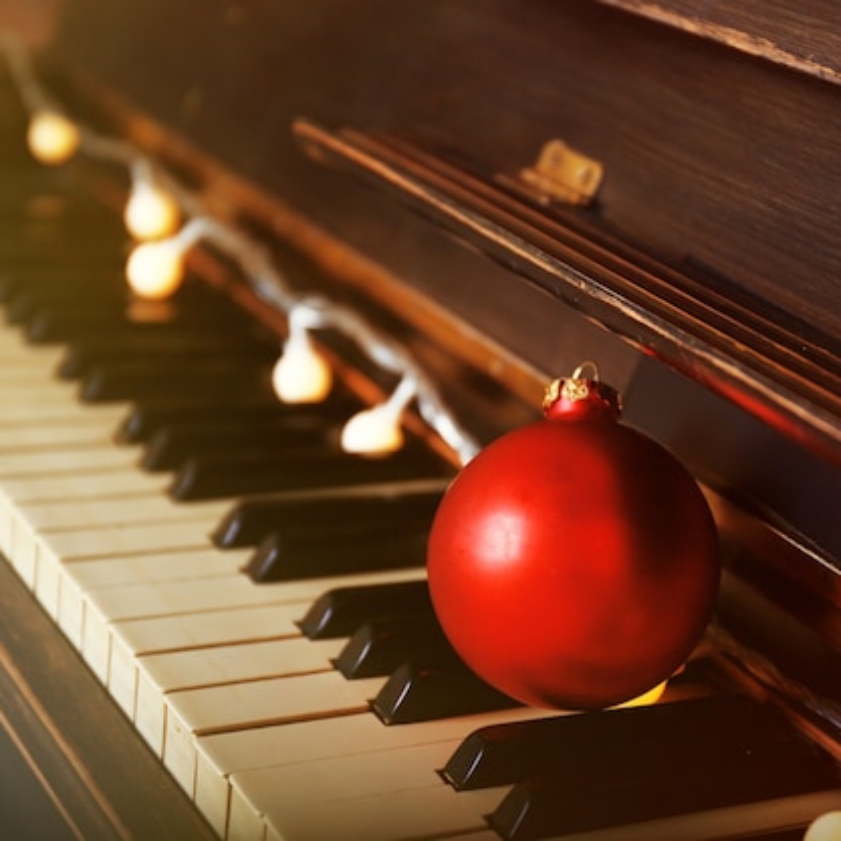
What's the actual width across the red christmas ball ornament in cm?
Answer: 5.6 cm.
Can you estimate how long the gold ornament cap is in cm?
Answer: 1.5 cm.
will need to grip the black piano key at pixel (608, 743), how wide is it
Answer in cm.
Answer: 1.2 cm.
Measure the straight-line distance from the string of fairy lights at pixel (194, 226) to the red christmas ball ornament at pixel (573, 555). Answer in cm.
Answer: 24.2 cm.
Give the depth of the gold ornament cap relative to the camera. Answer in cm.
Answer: 46.9 cm.
